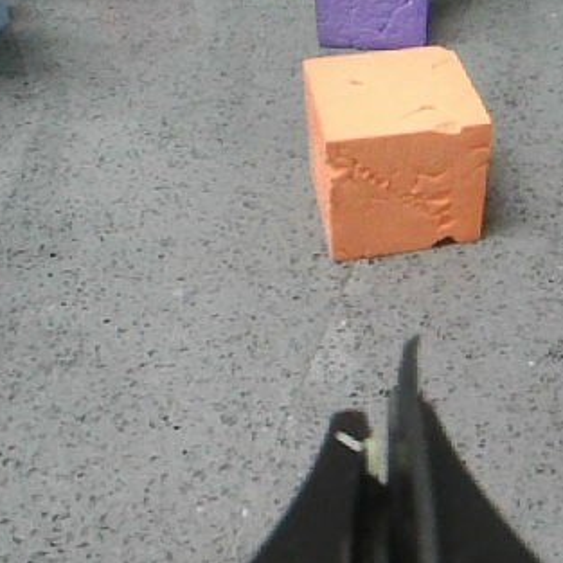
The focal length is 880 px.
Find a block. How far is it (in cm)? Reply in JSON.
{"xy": [400, 126], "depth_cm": 32.4}
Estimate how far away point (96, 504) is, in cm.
27.7
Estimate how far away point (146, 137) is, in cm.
42.5
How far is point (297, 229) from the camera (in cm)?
37.2
